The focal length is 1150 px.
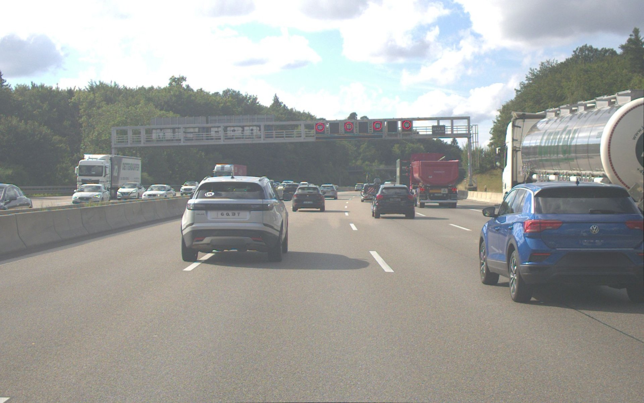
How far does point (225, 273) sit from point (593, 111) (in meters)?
15.3

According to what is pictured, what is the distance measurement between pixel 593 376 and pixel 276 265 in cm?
1212

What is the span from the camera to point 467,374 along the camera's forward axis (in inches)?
364

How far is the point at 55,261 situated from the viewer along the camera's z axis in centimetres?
2166

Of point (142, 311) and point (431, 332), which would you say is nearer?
point (431, 332)

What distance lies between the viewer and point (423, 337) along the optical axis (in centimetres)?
1145

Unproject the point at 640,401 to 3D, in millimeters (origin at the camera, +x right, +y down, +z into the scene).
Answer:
(2282, 1439, 8190)

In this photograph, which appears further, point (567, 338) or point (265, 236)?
point (265, 236)

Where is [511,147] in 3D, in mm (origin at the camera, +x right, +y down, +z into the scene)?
(6337, -1624, 38098)

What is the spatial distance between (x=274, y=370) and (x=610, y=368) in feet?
9.05

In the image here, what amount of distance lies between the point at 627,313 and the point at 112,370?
6759 mm

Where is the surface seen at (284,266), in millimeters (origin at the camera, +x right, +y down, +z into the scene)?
(-636, 1237, 20887)

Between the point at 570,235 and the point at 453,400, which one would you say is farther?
the point at 570,235

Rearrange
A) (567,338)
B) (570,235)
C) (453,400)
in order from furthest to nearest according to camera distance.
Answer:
(570,235) → (567,338) → (453,400)

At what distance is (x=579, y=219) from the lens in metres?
12.9

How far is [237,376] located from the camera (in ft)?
29.7

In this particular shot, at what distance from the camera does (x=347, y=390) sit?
27.9 ft

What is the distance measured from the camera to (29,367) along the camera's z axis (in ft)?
30.8

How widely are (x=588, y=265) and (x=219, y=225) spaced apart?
8.56 metres

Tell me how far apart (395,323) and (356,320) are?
1.43ft

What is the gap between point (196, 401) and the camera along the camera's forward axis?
8084 millimetres

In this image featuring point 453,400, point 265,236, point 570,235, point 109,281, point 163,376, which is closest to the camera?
point 453,400

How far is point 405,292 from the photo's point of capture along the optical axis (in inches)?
629
